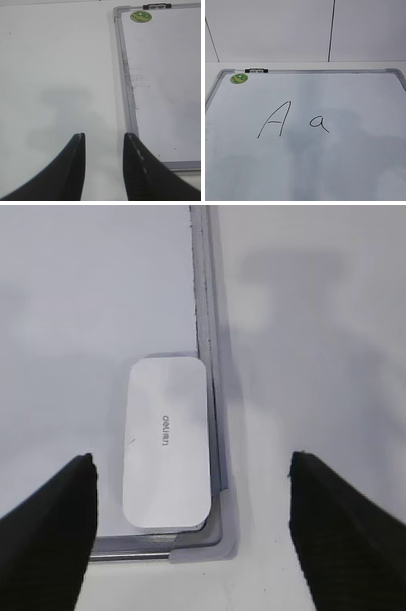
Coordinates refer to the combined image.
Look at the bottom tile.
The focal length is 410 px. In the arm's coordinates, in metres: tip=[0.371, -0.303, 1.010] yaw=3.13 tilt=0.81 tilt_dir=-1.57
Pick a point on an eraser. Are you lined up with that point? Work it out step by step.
Eraser: at (164, 455)
Where the gripper would land if lowered straight down: (189, 526)
Offset right in the picture ≈ -0.019 m
Offset up in the picture ≈ 0.048 m
Picture right, in the arm's axes = (cos(yaw), sin(yaw)) = (cos(3.13), sin(3.13)) = (-1.000, 0.012)
Picture up, in the arm's axes = (-sin(yaw), cos(yaw)) = (-0.012, -1.000)
Move = offset right × picture right + offset up × picture up = -0.019 × (-1.000, 0.012) + 0.048 × (-0.012, -1.000) = (0.018, -0.048) m
Target = tip + move = (0.371, -0.303) + (0.018, -0.048) = (0.389, -0.351) m
Length of the move = √(0.018² + (-0.048)²) = 0.051 m
Lined up (within 0.02 m)? 0.051 ≥ 0.02, so no
